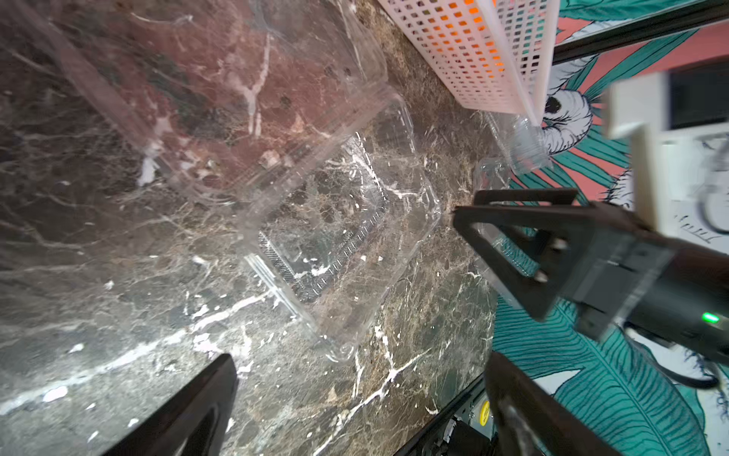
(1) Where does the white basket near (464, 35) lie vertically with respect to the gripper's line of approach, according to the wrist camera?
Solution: up 12.7 centimeters
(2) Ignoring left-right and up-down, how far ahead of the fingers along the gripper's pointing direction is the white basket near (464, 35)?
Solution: roughly 23.4 centimeters
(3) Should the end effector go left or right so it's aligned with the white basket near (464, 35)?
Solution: right
